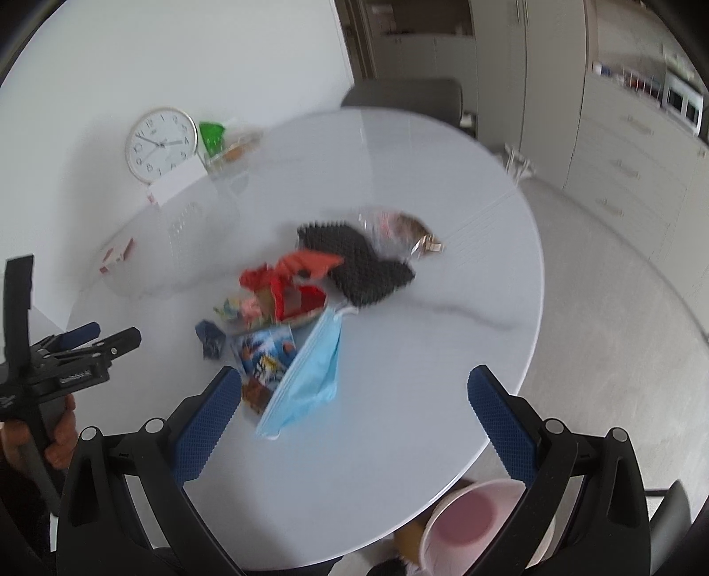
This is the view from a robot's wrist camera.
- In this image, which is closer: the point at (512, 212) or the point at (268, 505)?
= point at (268, 505)
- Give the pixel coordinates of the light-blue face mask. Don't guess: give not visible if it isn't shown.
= (310, 377)
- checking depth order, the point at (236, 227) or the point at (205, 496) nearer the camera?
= point at (205, 496)
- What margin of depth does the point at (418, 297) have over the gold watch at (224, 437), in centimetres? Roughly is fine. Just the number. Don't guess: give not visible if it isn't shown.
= not visible
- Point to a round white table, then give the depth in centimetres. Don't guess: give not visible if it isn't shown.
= (443, 355), 28cm
